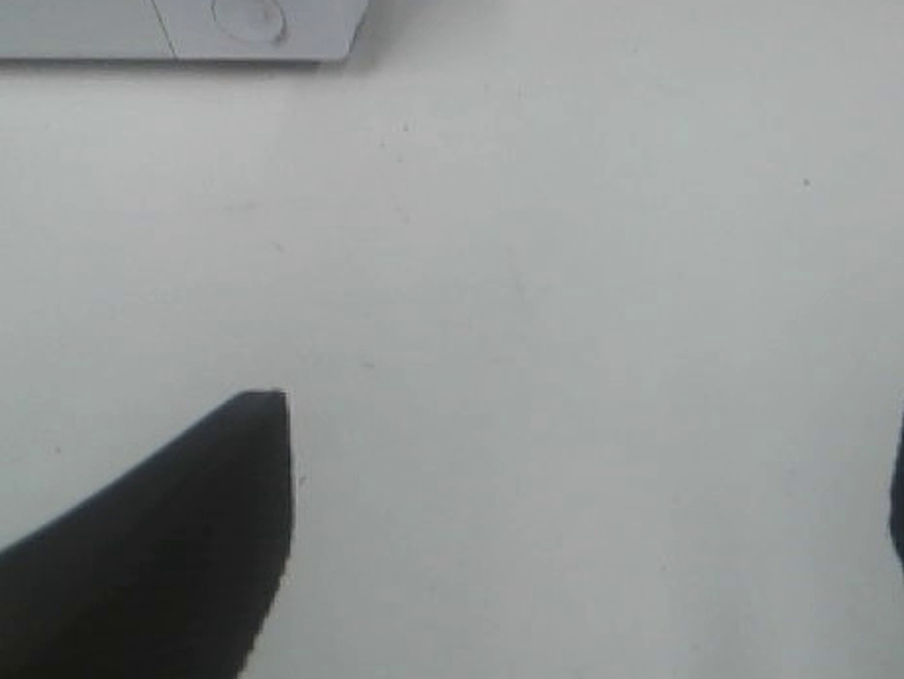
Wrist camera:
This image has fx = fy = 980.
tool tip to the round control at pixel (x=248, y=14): 44.0 cm
